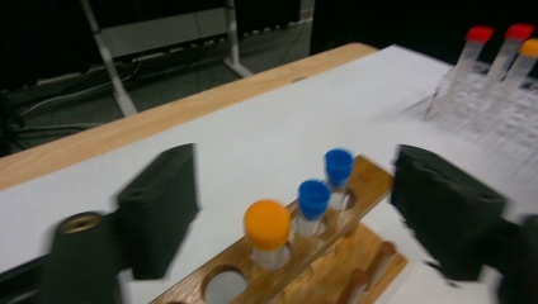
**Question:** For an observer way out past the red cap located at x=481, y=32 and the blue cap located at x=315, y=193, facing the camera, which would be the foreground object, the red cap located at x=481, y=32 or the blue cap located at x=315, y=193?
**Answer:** the red cap

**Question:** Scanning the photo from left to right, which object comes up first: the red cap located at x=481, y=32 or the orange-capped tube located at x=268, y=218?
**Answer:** the orange-capped tube

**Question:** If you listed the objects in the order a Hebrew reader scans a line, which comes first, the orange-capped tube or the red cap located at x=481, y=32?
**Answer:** the red cap

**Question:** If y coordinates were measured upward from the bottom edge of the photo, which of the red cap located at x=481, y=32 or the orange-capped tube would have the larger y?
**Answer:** the red cap

